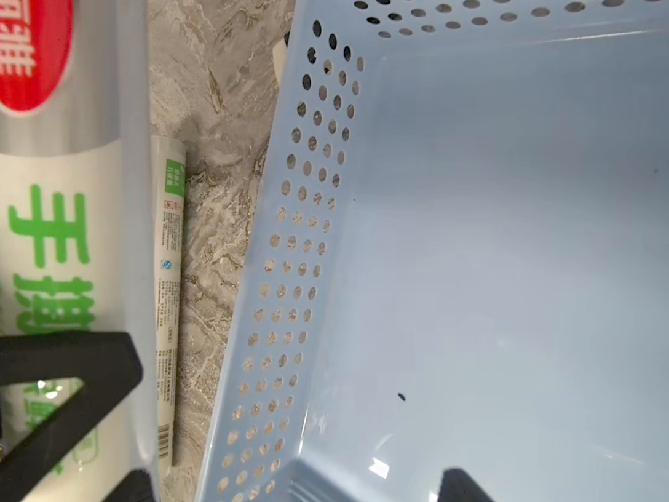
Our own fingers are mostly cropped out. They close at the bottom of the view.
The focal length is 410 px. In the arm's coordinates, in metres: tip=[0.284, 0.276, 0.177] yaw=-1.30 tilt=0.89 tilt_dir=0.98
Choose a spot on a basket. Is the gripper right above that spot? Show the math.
Basket: pixel (573, 286)
Spot straight below the gripper: (496, 408)
Gap right in the image ≈ 0.040 m
Gap up in the image ≈ 0.057 m
Image right, in the arm's axes = (cos(yaw), sin(yaw)) = (cos(-1.30), sin(-1.30)) = (0.267, -0.964)
Image up, in the arm's axes = (-sin(yaw), cos(yaw)) = (0.964, 0.267)
Move = gap right * image right + gap up * image up = 0.040 * (0.267, -0.964) + 0.057 * (0.964, 0.267) = (0.066, -0.023) m
New position = tip + move = (0.284, 0.276) + (0.066, -0.023) = (0.350, 0.253) m
Length of the move = sqrt(0.066^2 + (-0.023)^2) = 0.070 m
Lined up (within 0.02 m)? 0.070 >= 0.02, so no
